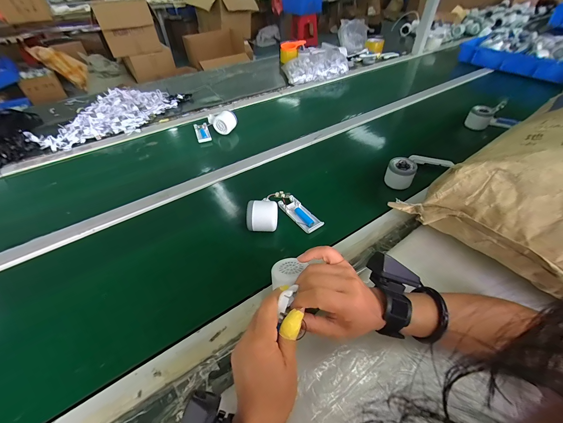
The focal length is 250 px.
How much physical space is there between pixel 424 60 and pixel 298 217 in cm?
129.3

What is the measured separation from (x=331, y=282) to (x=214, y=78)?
1100mm

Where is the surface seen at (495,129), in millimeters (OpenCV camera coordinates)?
(687, -263, 805)

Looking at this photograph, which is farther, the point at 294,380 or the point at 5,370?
the point at 5,370

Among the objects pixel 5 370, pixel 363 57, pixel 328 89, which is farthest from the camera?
pixel 363 57

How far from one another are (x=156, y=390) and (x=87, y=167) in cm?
70.3

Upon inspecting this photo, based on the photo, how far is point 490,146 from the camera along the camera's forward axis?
41.9cm

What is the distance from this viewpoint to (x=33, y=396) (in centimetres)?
51.6

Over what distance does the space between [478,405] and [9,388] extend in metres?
0.80

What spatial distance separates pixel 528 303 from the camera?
0.37 metres

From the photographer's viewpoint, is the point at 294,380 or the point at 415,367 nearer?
the point at 294,380

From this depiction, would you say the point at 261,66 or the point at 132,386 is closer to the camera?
the point at 132,386

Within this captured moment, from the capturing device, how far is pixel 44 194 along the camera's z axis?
70.5 centimetres

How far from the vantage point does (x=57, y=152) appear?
70.6 centimetres

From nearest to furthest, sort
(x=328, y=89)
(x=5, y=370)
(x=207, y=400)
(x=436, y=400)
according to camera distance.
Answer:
(x=207, y=400)
(x=436, y=400)
(x=5, y=370)
(x=328, y=89)

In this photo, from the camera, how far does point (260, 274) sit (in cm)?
47.4

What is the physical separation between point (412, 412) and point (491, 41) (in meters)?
1.49

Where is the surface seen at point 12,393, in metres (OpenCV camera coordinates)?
(-0.527, 0.357, 0.491)

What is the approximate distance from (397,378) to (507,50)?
1.41 m

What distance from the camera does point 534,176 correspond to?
31.4 cm

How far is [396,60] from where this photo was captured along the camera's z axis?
1.22 m

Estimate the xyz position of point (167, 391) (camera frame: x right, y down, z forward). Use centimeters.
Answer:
(-14.2, 22.5, 31.3)

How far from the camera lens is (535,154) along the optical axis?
12.86 inches
